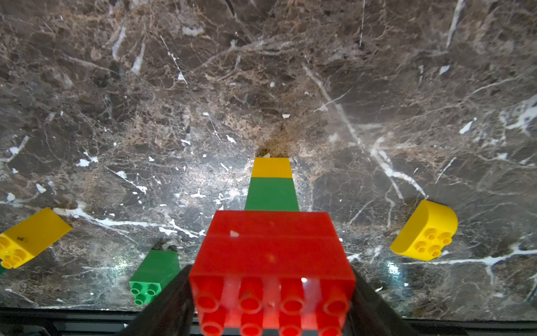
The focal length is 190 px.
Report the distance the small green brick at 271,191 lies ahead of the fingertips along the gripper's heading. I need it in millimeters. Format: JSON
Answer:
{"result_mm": 44}
